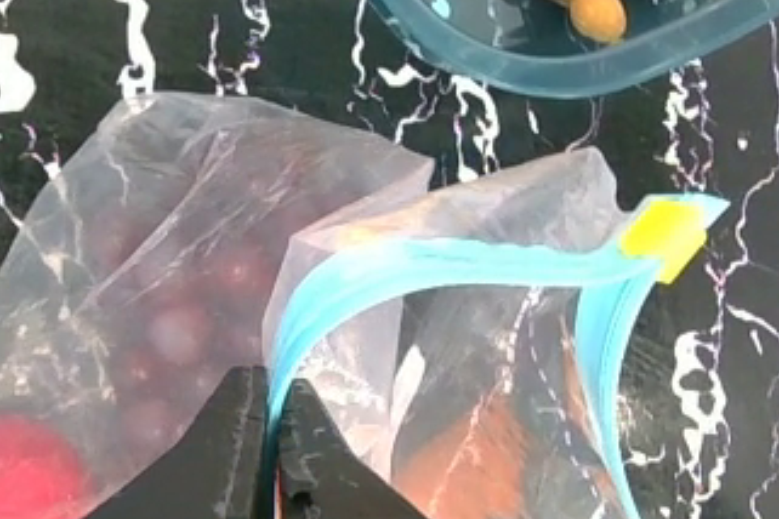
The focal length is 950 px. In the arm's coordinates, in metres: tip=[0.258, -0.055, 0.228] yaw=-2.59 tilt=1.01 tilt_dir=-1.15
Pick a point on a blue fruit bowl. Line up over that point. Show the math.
Blue fruit bowl: pixel (678, 20)
Spot straight below the gripper: (273, 400)
Offset right in the image ≈ 0.214 m
Offset up in the image ≈ 0.165 m
Image right, in the arm's axes = (cos(yaw), sin(yaw)) = (cos(-2.59), sin(-2.59)) = (-0.852, -0.524)
Image up, in the arm's axes = (-sin(yaw), cos(yaw)) = (0.524, -0.852)
Move = offset right * image right + offset up * image up = 0.214 * (-0.852, -0.524) + 0.165 * (0.524, -0.852) = (-0.096, -0.253) m
Goal = tip + move = (0.258, -0.055) + (-0.096, -0.253) = (0.162, -0.308) m
Length of the move = sqrt((-0.096)^2 + (-0.253)^2) = 0.271 m
Lined up already (within 0.02 m)? 0.271 >= 0.02, so no
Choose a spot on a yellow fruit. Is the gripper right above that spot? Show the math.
Yellow fruit: pixel (598, 13)
Spot straight below the gripper: (273, 400)
Offset right in the image ≈ 0.164 m
Offset up in the image ≈ 0.155 m
Image right, in the arm's axes = (cos(yaw), sin(yaw)) = (cos(-2.59), sin(-2.59)) = (-0.852, -0.524)
Image up, in the arm's axes = (-sin(yaw), cos(yaw)) = (0.524, -0.852)
Move = offset right * image right + offset up * image up = 0.164 * (-0.852, -0.524) + 0.155 * (0.524, -0.852) = (-0.059, -0.218) m
Goal = tip + move = (0.258, -0.055) + (-0.059, -0.218) = (0.199, -0.273) m
Length of the move = sqrt((-0.059)^2 + (-0.218)^2) = 0.226 m
Lined up (within 0.02 m)? 0.226 >= 0.02, so no
